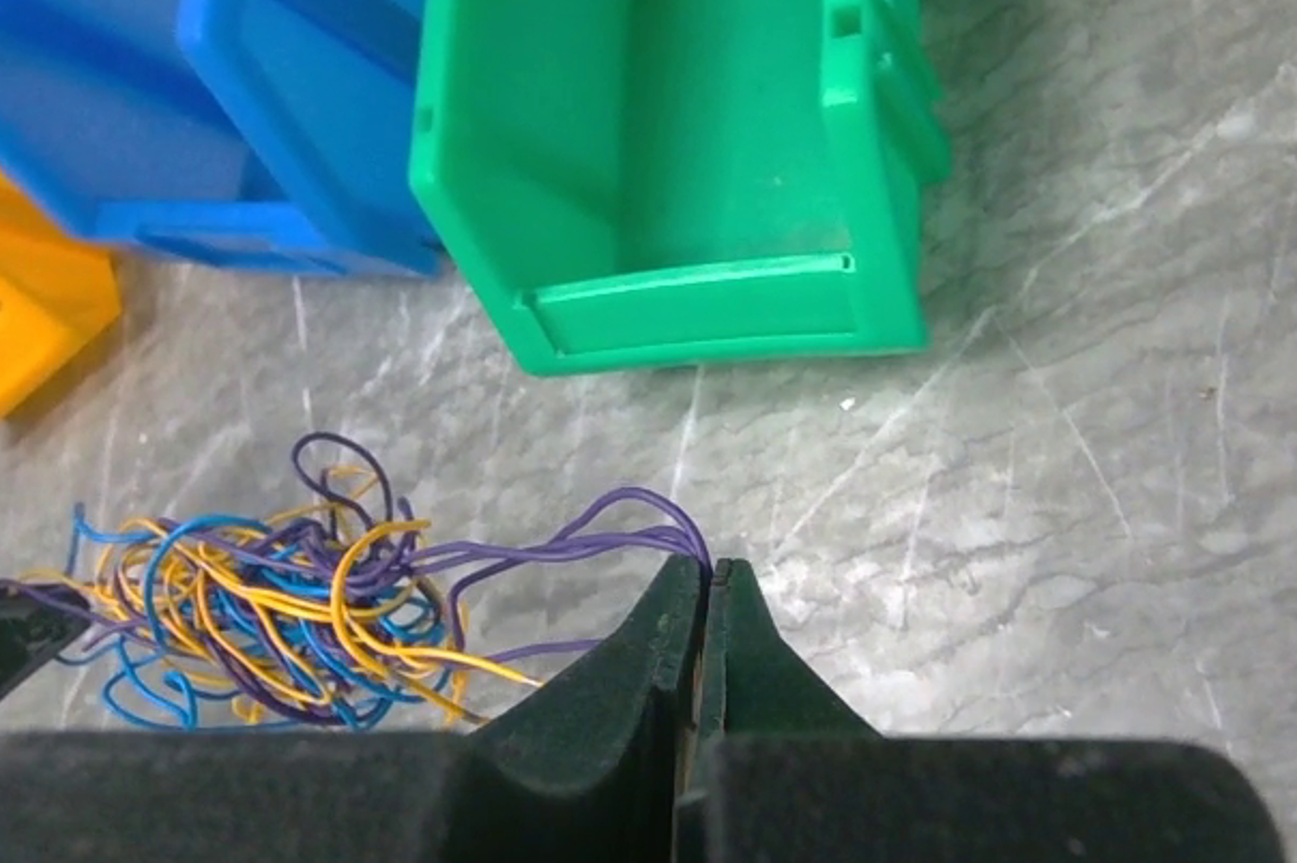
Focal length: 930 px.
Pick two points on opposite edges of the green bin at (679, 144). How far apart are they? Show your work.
Real size ~ 13.6 cm
Edges: (413, 162), (948, 162)
Size in pixels = 948 - 413 = 535 px
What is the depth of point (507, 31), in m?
0.254
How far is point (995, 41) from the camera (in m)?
0.256
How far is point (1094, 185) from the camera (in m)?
0.240
